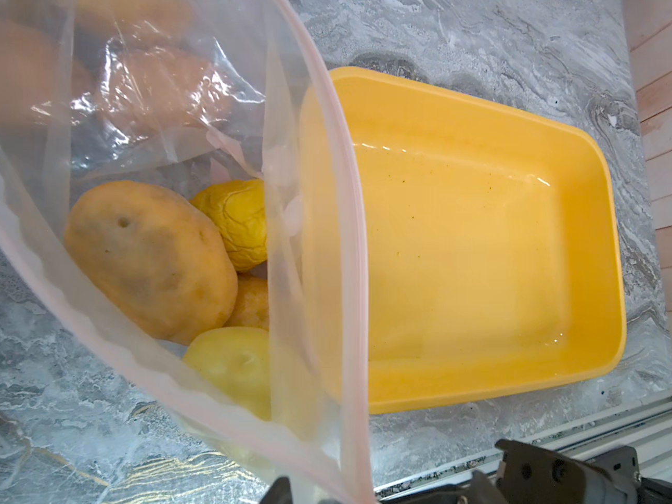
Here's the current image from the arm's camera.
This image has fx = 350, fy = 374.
Looking down the gripper's axis, the fingertips are behind the tray at pixel <485, 213> by 32.8cm.
The lateral correction needed for the tray at pixel <485, 213> is to the right.
